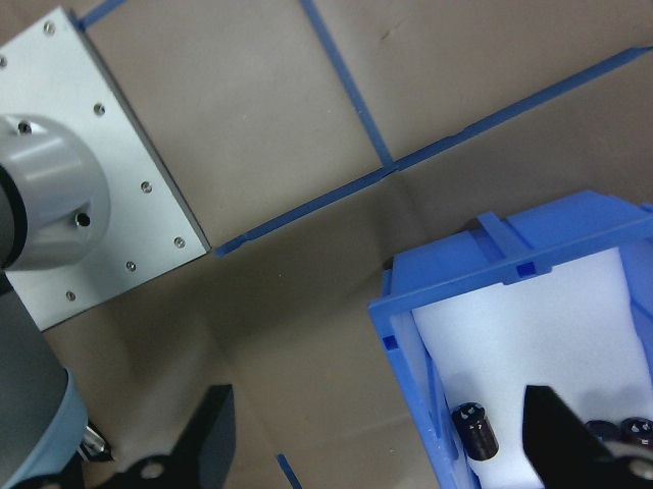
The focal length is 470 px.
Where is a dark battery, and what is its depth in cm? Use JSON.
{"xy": [474, 428], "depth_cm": 42.0}
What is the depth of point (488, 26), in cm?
38.0
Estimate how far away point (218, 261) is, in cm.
46.8
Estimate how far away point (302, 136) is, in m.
0.424
